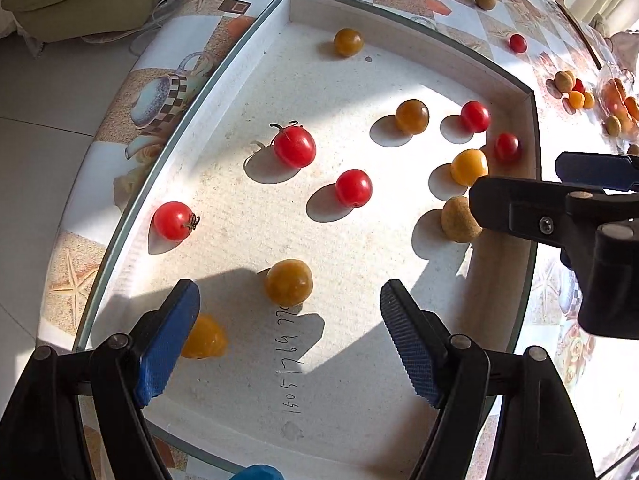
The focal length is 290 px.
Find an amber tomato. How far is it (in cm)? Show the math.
Position in the image: (288, 282)
Endpoints: (265, 289), (312, 276)
Apparent size = sqrt((312 - 265)^2 + (289 - 276)^2) = 49 px
Real size: about 2.3 cm
Distance from the camera = focal length * real size / apparent size = 290 * 2.3 / 49 = 13.6 cm
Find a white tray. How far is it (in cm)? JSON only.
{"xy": [404, 21], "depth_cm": 16.9}
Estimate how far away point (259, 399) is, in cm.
13.0
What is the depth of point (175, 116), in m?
0.177
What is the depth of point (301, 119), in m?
0.177
